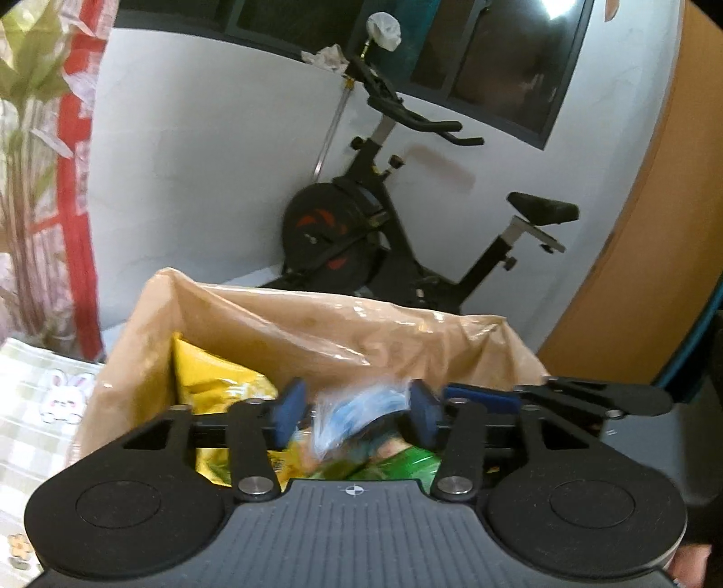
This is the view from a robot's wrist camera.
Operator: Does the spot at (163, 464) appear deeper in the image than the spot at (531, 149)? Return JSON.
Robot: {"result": false}
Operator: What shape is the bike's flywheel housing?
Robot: It is round, like a disc.
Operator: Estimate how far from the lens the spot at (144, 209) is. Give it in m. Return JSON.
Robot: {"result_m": 0.890}
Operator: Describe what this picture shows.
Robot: A black gripper is in front of an open, tan-lined container holding colorful packages, with an exercise bike against a white wall beneath a dark-framed window in the background.
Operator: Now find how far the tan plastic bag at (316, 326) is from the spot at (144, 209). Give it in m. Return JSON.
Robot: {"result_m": 0.953}
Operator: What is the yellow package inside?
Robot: The yellow package is inside the open container with the tan plastic lining.
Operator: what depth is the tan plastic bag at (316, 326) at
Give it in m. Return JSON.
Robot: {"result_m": 0.256}
